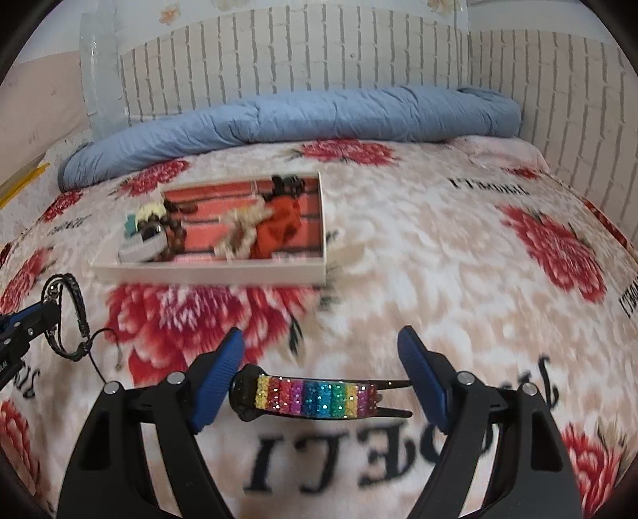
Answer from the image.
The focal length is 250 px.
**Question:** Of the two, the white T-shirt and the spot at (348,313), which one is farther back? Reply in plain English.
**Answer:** I can't tell, because I don't see any white T-shirt.

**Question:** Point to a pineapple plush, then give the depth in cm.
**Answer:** I don't see the pineapple plush anywhere in the frame.

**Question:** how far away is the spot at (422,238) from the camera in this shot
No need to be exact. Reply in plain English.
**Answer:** It's roughly 30 centimetres from the lens.

